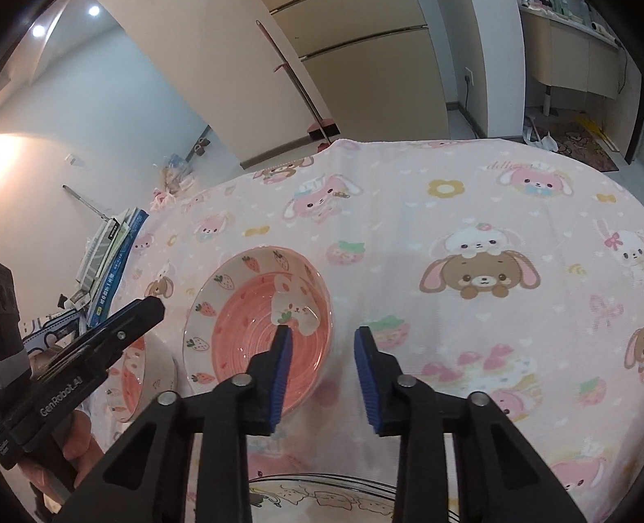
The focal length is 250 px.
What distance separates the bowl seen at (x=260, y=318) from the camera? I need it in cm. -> 20.1 centimetres.
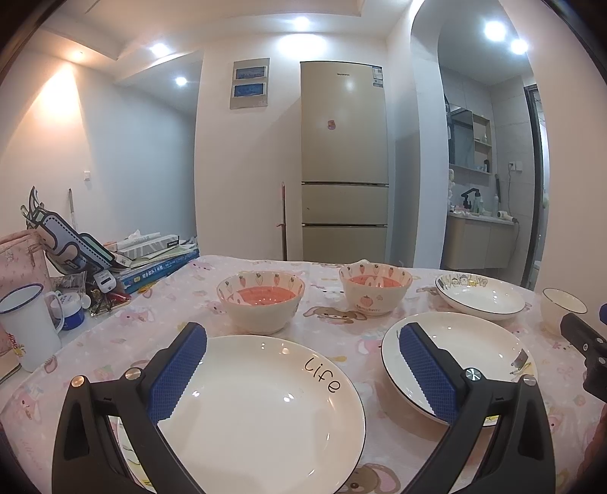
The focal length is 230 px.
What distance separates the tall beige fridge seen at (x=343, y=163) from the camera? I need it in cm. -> 125.6 centimetres.
